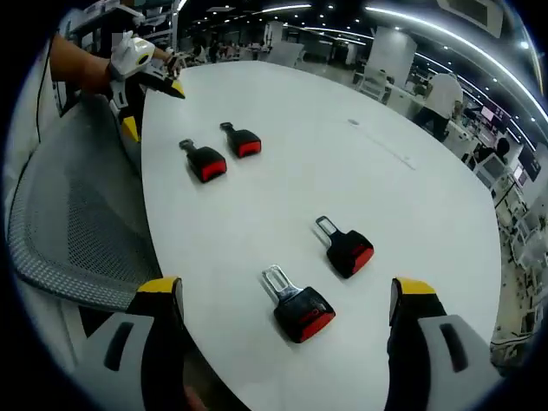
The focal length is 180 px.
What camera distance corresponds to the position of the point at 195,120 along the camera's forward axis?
0.456m

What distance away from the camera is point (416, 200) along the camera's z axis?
1.099 feet

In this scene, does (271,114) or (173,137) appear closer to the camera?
(173,137)

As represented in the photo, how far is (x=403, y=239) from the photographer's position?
0.257m

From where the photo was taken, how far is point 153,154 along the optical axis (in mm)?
345

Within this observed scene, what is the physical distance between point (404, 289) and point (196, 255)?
22.1 cm

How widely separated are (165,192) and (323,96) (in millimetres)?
761

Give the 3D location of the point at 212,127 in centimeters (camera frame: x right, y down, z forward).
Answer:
(-16.4, -20.3, 43.3)

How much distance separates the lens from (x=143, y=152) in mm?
349

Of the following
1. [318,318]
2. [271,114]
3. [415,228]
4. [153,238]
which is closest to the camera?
[318,318]

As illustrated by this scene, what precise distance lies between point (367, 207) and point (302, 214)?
0.127 meters

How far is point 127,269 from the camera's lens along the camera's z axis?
0.162 m

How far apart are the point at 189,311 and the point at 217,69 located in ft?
5.020

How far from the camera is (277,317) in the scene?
16.3 centimetres

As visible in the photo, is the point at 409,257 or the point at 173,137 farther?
the point at 173,137

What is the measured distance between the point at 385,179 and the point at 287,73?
1.086 m

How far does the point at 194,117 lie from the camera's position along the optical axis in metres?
0.472

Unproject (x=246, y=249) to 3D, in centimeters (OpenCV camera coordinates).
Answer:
(-3.5, 5.6, 22.8)

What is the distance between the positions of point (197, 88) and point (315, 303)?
94.0 cm

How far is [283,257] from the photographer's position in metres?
0.225

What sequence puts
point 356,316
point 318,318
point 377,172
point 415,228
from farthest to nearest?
point 377,172, point 415,228, point 356,316, point 318,318

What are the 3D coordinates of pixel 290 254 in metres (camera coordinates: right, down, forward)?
(0.021, 0.063, 0.228)
